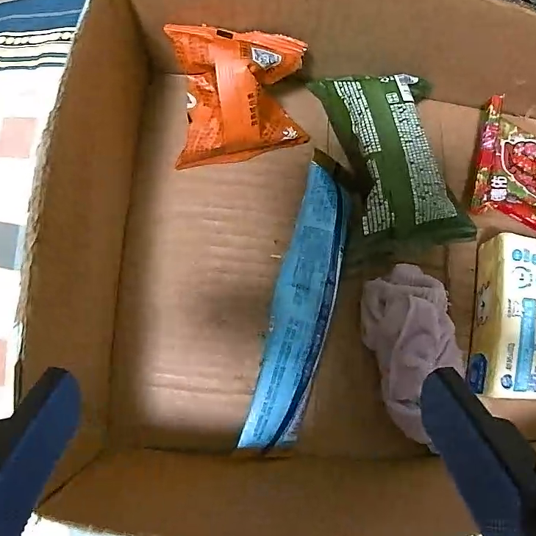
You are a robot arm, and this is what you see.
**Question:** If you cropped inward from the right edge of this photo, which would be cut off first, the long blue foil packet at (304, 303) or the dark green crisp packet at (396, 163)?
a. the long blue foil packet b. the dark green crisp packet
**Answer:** b. the dark green crisp packet

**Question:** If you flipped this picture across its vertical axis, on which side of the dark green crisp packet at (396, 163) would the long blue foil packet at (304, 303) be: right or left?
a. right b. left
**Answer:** a. right

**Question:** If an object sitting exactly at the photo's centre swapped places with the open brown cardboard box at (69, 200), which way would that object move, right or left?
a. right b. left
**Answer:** b. left

